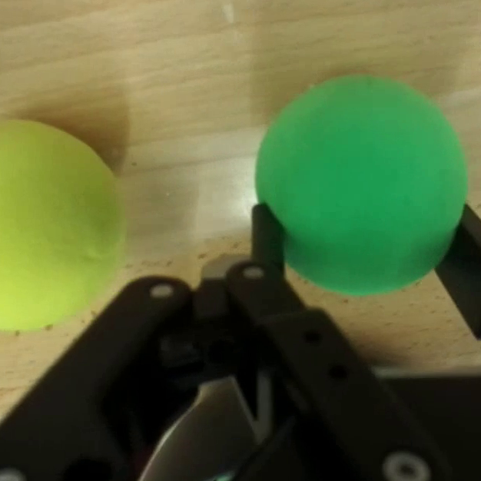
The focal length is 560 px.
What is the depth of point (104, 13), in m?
0.162
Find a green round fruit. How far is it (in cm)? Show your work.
Location: (361, 171)
Edge pixels: (281, 224), (459, 139)
Apparent size = √((459 − 281)² + (224 − 139)²) = 197 px
Real size ≈ 5.0 cm
Distance = focal length × real size / apparent size = 560 × 5.0 / 197 = 14.2 cm
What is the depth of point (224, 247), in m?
0.207
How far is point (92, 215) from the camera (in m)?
0.161
